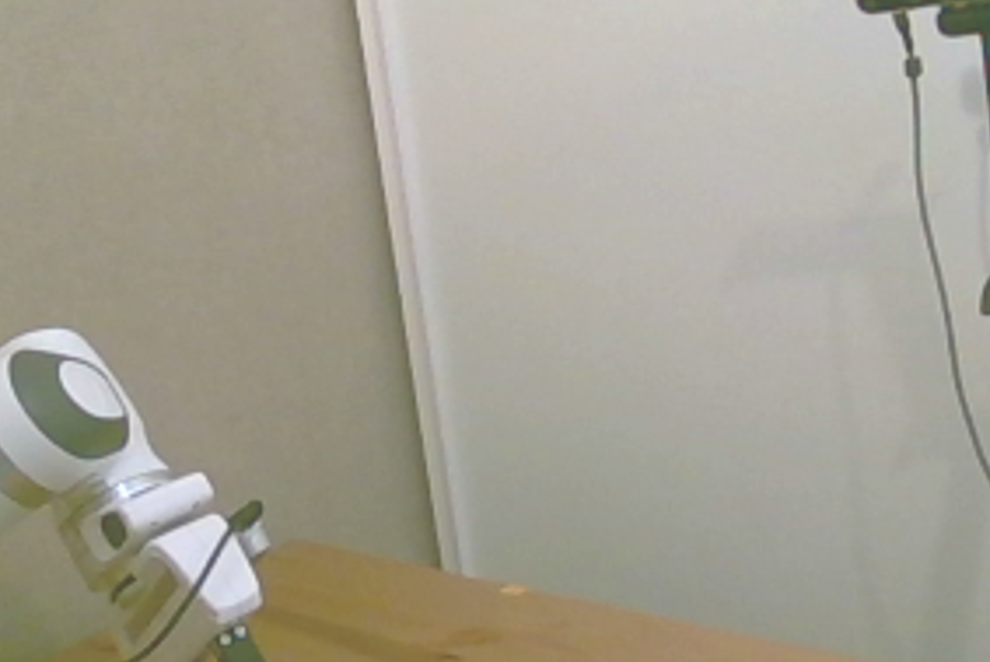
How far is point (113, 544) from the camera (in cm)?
90.8
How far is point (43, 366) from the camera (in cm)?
86.6
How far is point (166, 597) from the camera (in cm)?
91.5
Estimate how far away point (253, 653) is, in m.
0.90
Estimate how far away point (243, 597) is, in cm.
87.5
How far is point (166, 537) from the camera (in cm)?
87.6
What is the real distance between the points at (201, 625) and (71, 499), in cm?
13.1
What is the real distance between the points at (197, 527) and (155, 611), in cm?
8.9
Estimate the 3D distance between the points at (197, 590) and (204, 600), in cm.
0.8
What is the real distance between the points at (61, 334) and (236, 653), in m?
0.26
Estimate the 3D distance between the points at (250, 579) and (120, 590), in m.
0.11
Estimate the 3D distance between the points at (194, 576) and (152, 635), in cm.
11.6
